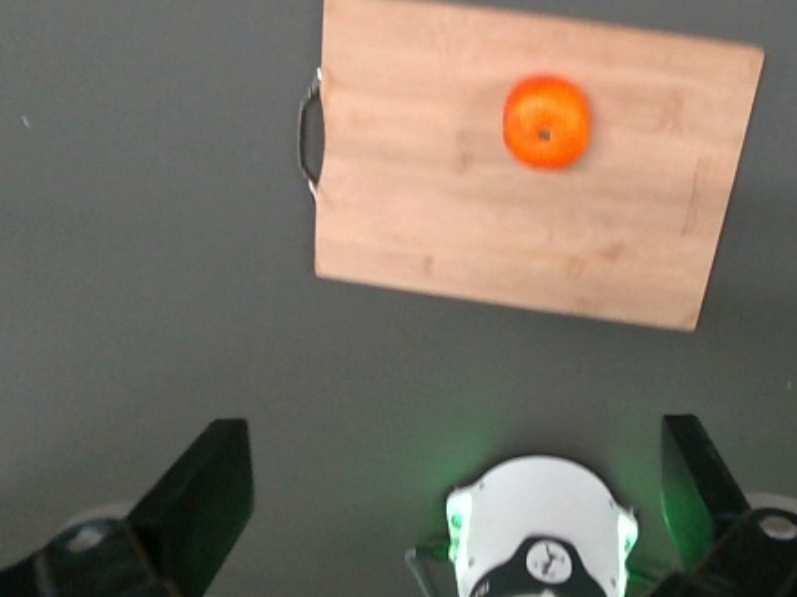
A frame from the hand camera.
If the image were cropped to keep only x < width / 2, would the orange near (547, 111) be cut out? Answer: yes
Would the orange near (547, 111) be right of centre in a horizontally flipped copy of this image? Answer: no
